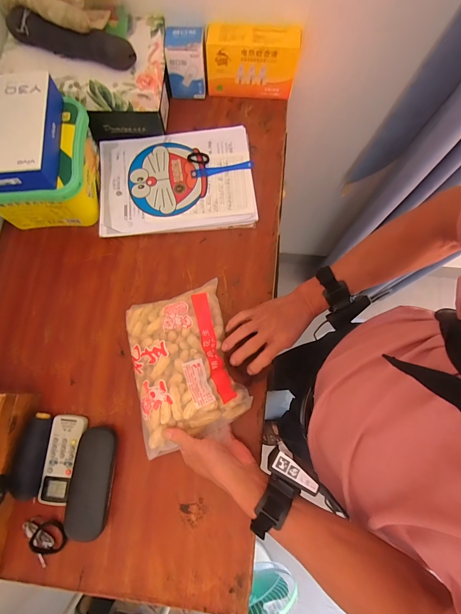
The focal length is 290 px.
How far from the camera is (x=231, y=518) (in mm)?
438

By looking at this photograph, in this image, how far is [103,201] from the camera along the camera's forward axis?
1.885 feet

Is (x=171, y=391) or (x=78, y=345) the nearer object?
(x=171, y=391)

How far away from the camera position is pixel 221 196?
0.579m

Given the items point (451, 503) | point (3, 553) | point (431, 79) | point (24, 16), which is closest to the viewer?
point (451, 503)

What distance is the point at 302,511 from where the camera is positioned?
1.189 feet

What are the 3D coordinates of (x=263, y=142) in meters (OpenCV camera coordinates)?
(0.067, -0.342, 0.633)

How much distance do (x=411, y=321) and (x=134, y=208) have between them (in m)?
0.505

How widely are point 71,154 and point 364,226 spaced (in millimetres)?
817

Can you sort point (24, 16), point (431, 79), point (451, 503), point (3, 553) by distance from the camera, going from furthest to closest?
point (431, 79)
point (24, 16)
point (3, 553)
point (451, 503)

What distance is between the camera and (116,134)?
60.1cm

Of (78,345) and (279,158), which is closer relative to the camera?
(78,345)

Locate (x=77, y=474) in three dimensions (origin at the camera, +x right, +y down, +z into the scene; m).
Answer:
(-0.243, 0.265, 0.437)

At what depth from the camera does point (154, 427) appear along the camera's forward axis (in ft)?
1.404

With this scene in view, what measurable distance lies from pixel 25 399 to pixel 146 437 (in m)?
0.206

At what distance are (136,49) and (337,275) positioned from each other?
52.7cm

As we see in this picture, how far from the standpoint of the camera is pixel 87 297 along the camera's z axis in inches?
21.05

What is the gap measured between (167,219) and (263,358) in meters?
0.323

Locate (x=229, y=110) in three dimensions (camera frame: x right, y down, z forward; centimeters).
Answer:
(-0.4, -41.8, 64.9)

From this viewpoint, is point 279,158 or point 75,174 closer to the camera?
point 75,174

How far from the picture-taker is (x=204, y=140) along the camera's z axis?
1.997 ft

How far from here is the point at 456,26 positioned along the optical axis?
557mm

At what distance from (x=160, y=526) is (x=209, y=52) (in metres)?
0.845
